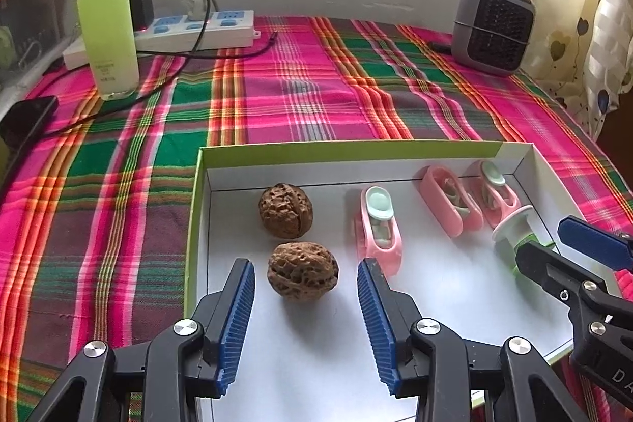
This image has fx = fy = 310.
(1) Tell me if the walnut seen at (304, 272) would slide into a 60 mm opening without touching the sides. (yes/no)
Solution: yes
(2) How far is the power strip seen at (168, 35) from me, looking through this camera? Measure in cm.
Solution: Depth: 30.6 cm.
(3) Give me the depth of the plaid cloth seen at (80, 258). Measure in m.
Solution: The plaid cloth seen at (80, 258) sits about 0.148 m away.
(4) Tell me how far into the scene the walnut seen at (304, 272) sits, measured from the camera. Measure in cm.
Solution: It's roughly 13.0 cm from the lens.
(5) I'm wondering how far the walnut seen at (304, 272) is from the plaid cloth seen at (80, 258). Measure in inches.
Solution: That's roughly 5.3 in.
